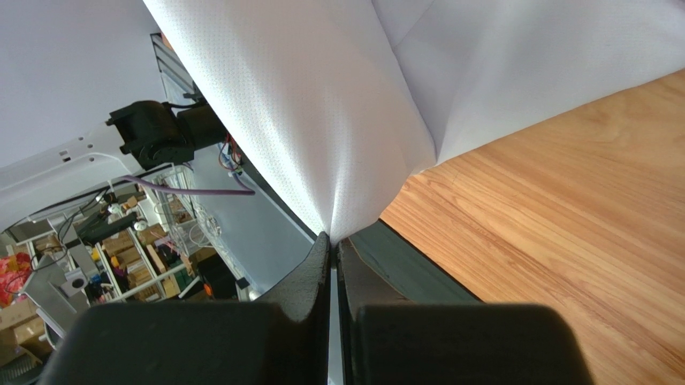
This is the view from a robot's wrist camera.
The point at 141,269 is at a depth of 4.29 m.
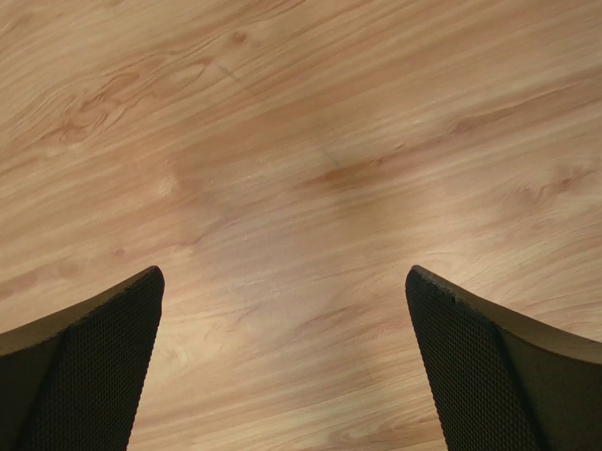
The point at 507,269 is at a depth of 0.26 m.
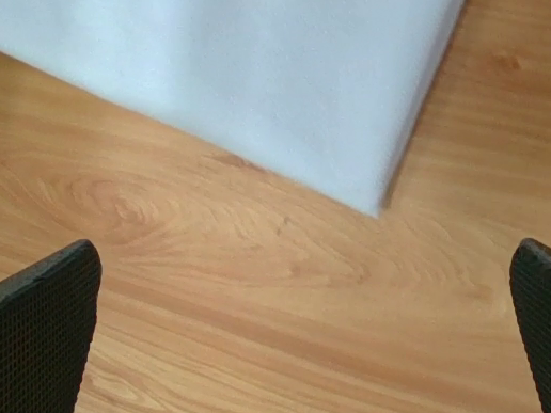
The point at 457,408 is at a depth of 0.29 m.
